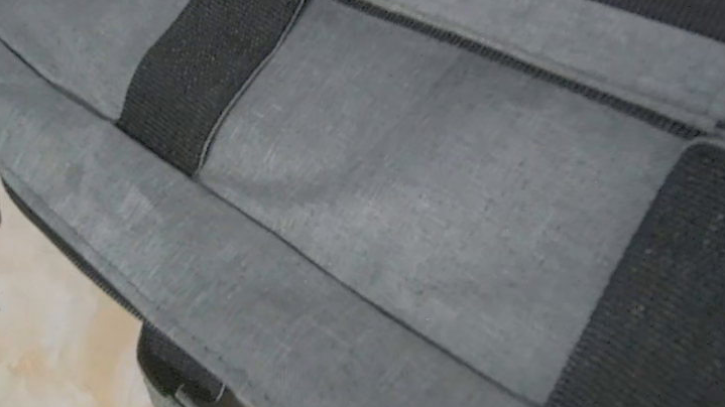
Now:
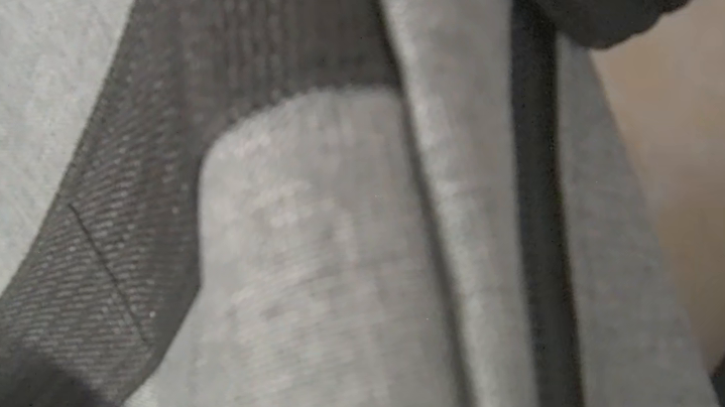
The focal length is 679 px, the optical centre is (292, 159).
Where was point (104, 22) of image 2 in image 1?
out of view
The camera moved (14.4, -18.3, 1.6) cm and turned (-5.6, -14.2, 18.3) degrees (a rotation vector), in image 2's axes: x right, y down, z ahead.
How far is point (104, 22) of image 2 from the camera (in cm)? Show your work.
In image 1: out of view, so can't triangulate
Estimated depth: about 9.2 cm
